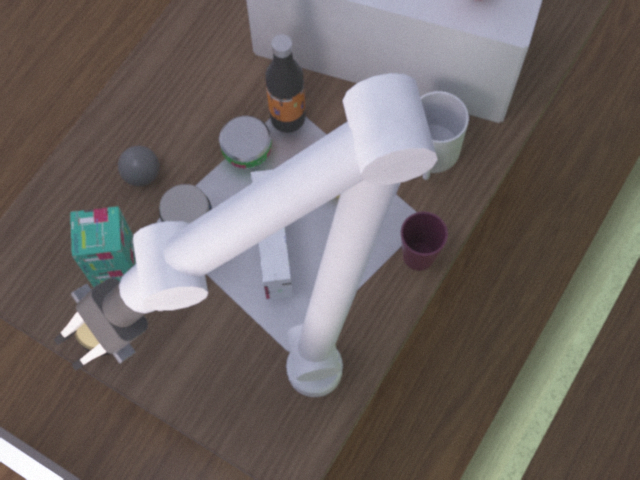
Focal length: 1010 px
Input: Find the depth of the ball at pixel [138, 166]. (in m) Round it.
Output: I'd say 1.6 metres.
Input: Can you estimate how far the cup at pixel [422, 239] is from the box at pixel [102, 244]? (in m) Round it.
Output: approx 0.5 metres
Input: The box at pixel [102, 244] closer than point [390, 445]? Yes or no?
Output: yes
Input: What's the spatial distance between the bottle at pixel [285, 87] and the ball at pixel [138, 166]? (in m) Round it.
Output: Close to 0.3 metres.
